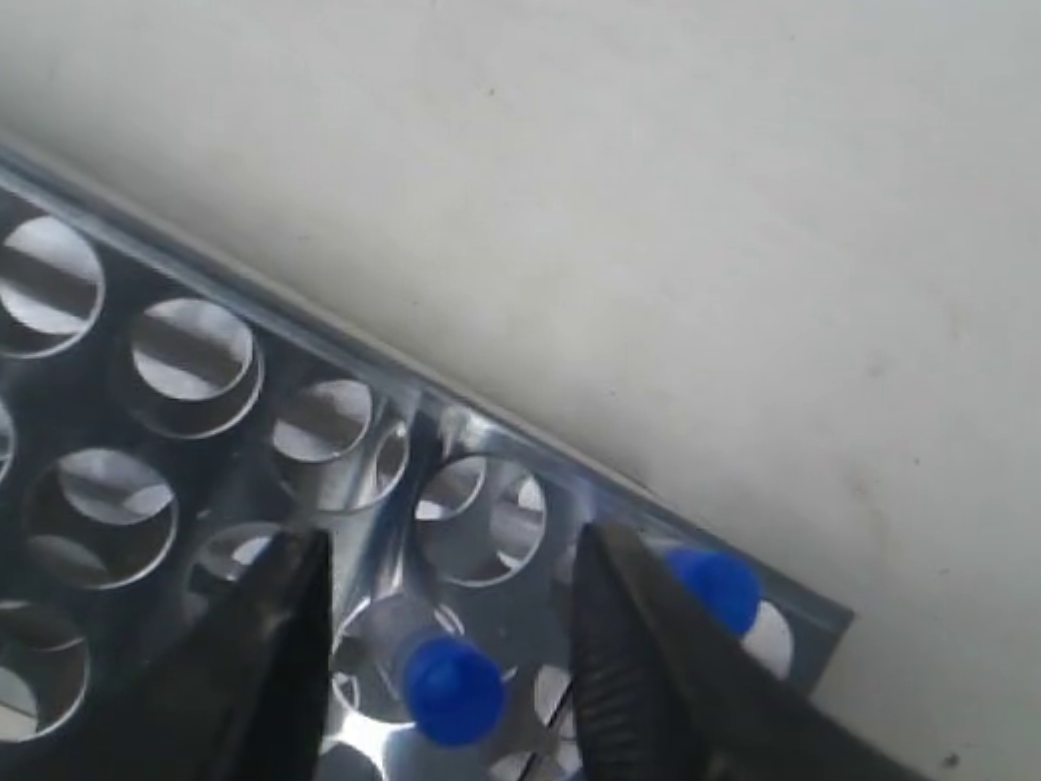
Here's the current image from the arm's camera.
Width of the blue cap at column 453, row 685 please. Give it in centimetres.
About 1.4 centimetres, judging by the image.
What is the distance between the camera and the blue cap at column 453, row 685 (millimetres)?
Its depth is about 124 millimetres.
